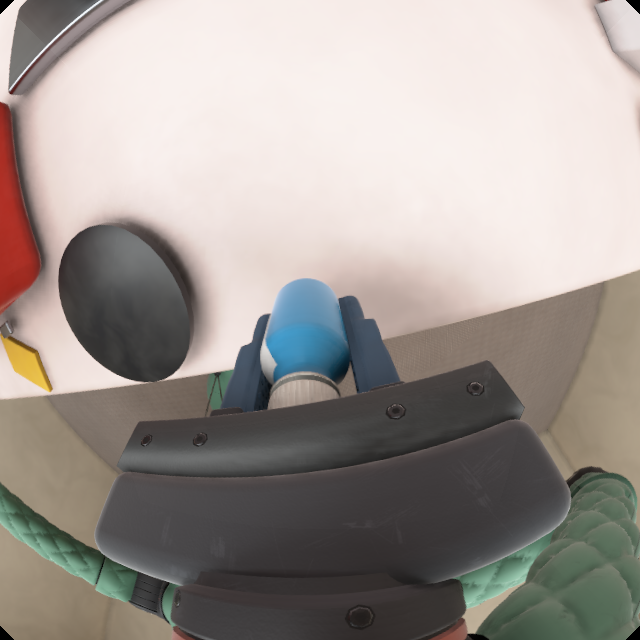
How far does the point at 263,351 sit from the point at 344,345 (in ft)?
0.101

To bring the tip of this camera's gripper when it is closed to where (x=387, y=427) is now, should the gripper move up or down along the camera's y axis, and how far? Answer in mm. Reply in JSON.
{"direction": "down", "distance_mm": 24}

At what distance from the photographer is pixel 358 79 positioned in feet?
0.467

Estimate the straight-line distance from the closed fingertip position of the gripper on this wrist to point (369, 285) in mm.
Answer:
95

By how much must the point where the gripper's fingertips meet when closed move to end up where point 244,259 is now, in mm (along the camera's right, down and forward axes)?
(-57, -50, 60)

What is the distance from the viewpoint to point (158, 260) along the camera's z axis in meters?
0.179

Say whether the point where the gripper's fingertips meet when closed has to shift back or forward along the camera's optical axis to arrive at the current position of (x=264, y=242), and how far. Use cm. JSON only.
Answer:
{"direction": "forward", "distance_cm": 5.4}

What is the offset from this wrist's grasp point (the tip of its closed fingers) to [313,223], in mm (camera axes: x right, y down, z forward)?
(1, -76, 48)

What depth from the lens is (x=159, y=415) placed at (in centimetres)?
138.8

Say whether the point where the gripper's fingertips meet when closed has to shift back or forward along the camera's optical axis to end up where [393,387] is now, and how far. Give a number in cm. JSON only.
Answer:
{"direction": "back", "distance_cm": 8.9}

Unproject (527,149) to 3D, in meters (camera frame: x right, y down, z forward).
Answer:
(0.197, -0.162, 0.161)

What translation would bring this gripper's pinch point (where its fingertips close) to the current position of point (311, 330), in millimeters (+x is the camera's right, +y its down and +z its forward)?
(3, 4, -58)

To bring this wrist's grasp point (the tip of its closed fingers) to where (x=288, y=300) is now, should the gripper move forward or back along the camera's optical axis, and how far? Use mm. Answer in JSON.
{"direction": "back", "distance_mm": 36}

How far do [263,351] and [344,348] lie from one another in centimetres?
3.1

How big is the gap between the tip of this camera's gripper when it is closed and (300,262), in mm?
80

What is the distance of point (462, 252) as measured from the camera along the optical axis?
8.43 inches

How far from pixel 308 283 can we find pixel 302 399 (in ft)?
0.235

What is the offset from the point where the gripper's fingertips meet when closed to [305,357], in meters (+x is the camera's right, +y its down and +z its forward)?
(0.001, 0.013, -0.062)

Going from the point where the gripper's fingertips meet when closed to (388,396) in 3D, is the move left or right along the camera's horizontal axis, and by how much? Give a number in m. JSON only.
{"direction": "right", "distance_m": 0.022}

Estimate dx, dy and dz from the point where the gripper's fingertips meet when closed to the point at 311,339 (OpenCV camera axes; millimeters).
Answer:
(3, 7, -59)
